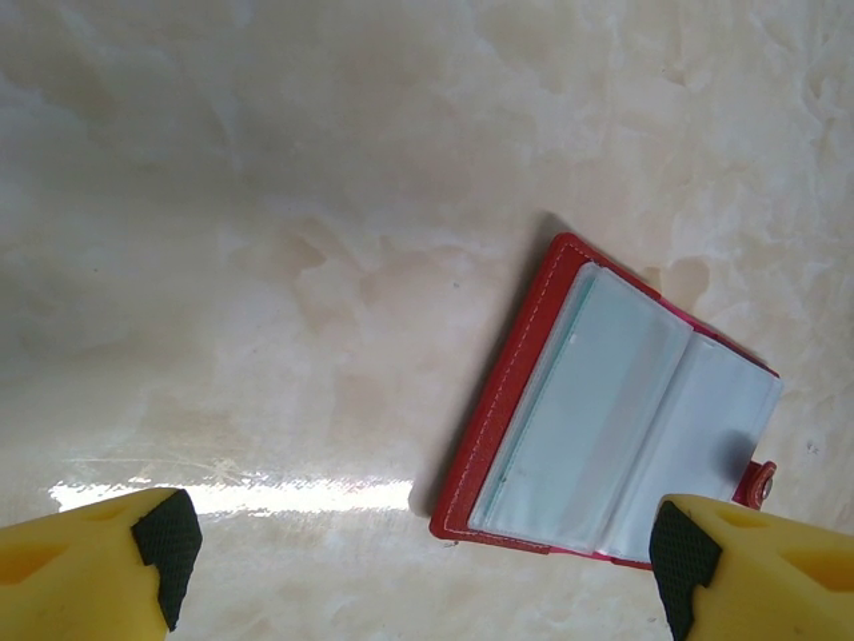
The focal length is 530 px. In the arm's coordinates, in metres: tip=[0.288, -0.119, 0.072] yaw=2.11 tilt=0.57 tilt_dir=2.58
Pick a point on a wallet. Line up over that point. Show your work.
Wallet: at (607, 428)
Where the gripper would land: (315, 410)
Error right in the image: about 0.102 m
Error up in the image: about -0.021 m
Image right, in the arm's axes = (cos(yaw), sin(yaw)) = (cos(2.11), sin(2.11)) = (-0.513, 0.858)
Image up, in the arm's axes = (-sin(yaw), cos(yaw)) = (-0.858, -0.513)
Move = error right * image right + error up * image up = 0.102 * (-0.513, 0.858) + (-0.021) * (-0.858, -0.513) = (-0.034, 0.098) m
New position = tip + move = (0.288, -0.119) + (-0.034, 0.098) = (0.254, -0.021) m
Distance to move = sqrt((-0.034)^2 + 0.098^2) = 0.104 m
Lined up before moving (within 0.02 m)? 0.104 >= 0.02, so no
